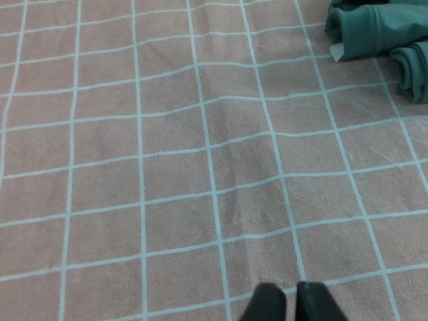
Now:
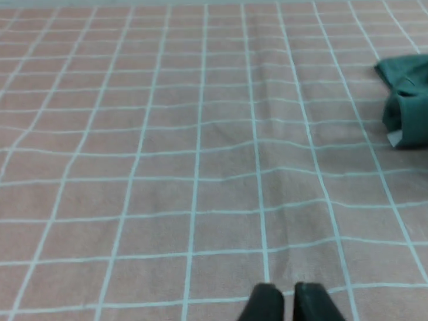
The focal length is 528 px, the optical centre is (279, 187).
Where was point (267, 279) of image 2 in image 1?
[217, 224]
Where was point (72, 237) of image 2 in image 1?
[25, 196]
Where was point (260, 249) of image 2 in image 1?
[209, 192]
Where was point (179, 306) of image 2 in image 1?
[138, 260]
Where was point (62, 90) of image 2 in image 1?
out of view
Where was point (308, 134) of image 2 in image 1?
[250, 47]
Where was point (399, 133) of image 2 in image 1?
[341, 47]
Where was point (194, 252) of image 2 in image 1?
[146, 201]
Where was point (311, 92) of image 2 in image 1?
out of view
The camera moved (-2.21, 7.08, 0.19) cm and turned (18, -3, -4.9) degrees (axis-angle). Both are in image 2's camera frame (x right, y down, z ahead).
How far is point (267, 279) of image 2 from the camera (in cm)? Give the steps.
Match in image 1: (217, 224)
Lens distortion: small
With the camera's turn undone = (217, 224) rotated by (-18, 3, 4.9) degrees = (231, 395)
Shift in y = 395 - 279 = 116 px
Pixels from centre = 395 - 187 = 208 px
Depth = (focal length × move down - pixels from centre × move ahead) / shift = (528 × 7.08 - 208 × 0.19) / 116 = (3738.24 - 39.52) / 116 = 3698.72 / 116 = 31.9 cm
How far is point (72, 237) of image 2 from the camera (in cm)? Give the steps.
Match in image 1: (25, 196)
Lens distortion: small
With the camera's turn undone = (25, 196) rotated by (-18, 3, 4.9) degrees = (40, 344)
Shift in y = 344 - 237 = 107 px
Pixels from centre = 344 - 187 = 157 px
Depth = (focal length × move down - pixels from centre × move ahead) / shift = (528 × 7.08 - 157 × 0.19) / 107 = (3738.24 - 29.83) / 107 = 3708.41 / 107 = 34.7 cm
